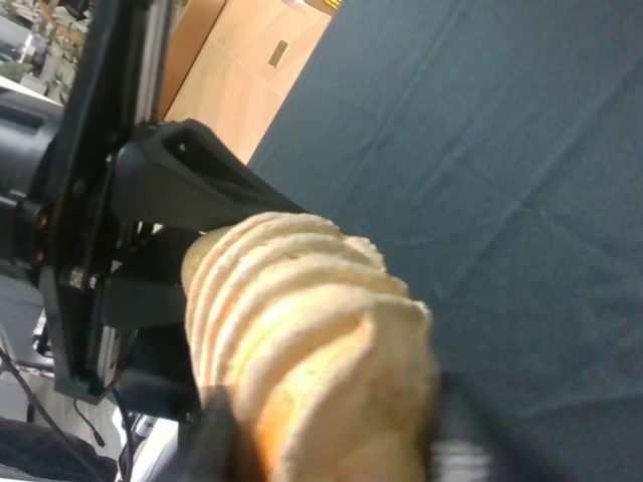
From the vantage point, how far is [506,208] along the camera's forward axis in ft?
1.340

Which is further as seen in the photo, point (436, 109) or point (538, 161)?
point (436, 109)

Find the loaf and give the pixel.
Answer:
(311, 341)

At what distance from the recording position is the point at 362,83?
61.1cm

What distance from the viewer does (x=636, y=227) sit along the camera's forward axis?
1.100 feet

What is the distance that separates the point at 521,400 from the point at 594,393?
4.2cm

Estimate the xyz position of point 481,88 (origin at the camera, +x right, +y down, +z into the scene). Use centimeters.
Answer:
(12.7, -12.1, 47.3)

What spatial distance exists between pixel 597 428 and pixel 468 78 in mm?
289

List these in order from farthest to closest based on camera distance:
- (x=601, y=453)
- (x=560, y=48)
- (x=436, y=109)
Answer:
(x=436, y=109) → (x=560, y=48) → (x=601, y=453)

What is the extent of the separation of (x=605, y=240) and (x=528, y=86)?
14.2 cm

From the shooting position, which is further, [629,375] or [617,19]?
[617,19]

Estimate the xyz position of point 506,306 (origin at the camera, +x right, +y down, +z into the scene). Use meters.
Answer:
(0.118, 0.039, 0.380)

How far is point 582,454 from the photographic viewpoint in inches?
12.29

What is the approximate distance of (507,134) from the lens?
434 mm

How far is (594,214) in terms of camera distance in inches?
14.07

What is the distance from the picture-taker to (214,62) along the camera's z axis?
4032mm

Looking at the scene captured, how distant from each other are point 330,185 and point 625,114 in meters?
0.281

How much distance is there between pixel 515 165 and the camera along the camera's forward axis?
0.417 metres
